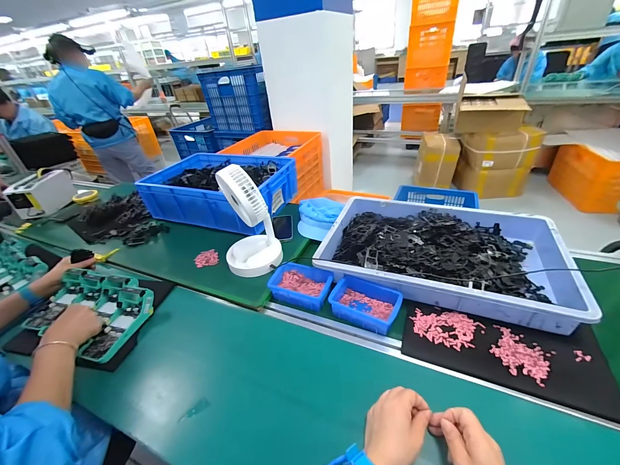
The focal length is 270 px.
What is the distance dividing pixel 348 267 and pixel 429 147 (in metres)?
2.193

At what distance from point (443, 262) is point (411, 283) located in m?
0.126

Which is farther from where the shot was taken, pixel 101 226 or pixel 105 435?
pixel 101 226

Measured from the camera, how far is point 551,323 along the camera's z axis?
0.528 meters

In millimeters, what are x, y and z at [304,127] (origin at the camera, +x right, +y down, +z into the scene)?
(-43, -748, 1932)

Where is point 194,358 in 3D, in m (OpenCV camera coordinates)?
(-0.259, 0.283, 0.608)

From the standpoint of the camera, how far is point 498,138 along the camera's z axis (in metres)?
2.122

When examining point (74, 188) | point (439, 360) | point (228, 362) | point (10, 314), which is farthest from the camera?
point (74, 188)

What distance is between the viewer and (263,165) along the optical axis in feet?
3.467

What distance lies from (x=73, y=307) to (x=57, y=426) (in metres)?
0.231

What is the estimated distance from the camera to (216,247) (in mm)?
930

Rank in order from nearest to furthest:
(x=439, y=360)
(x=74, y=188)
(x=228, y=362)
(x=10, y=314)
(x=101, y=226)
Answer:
(x=439, y=360), (x=228, y=362), (x=10, y=314), (x=101, y=226), (x=74, y=188)

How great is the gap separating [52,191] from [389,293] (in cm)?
135.4

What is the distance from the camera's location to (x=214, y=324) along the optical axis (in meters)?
0.671

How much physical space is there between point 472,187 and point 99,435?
272.0 centimetres

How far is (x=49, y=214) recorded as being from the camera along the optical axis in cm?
108.6

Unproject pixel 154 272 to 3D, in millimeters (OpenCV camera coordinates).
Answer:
(-429, 111, 748)

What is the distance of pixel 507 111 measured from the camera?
2009mm

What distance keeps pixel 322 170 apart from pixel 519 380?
1504 millimetres

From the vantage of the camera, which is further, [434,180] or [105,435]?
[434,180]

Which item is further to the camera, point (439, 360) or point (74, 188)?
point (74, 188)

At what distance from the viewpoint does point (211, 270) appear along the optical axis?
2.536 ft

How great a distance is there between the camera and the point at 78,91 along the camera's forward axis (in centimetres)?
161.2
